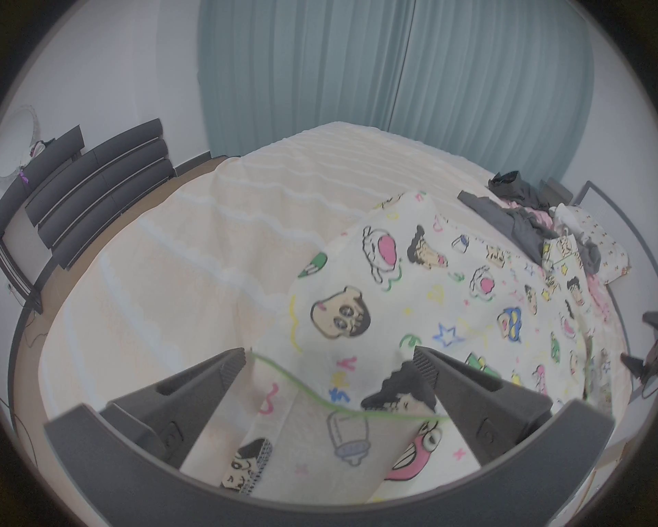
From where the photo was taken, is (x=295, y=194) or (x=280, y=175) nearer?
(x=295, y=194)

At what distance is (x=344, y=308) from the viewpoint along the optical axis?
12.9 cm

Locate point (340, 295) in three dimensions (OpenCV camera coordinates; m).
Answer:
(0.010, 0.025, 0.135)

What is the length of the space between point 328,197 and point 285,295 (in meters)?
0.162

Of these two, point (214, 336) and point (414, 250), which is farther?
point (414, 250)

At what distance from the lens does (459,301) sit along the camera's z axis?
0.144m

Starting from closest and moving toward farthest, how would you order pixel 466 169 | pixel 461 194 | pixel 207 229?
1. pixel 207 229
2. pixel 461 194
3. pixel 466 169

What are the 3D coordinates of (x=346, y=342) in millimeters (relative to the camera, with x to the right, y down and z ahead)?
(13, 53, 112)

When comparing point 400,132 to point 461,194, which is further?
point 400,132

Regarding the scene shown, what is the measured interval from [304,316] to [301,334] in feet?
0.042

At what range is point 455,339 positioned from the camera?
0.115 meters

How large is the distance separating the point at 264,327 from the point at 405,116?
1.466 m

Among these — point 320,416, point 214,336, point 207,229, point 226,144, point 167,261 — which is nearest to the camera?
point 320,416

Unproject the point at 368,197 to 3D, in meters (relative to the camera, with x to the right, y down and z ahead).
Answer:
(0.062, -0.099, 0.258)

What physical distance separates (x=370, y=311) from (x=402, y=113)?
142.2 cm

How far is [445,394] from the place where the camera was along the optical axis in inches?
2.28

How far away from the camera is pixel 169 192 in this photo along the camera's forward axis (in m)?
1.031

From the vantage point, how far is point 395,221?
0.187 m

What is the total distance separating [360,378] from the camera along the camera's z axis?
3.83 inches

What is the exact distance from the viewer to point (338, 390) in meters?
0.092

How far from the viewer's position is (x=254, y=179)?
0.268 meters

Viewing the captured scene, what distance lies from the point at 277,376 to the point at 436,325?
12.3cm

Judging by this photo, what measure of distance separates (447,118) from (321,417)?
1.577 metres
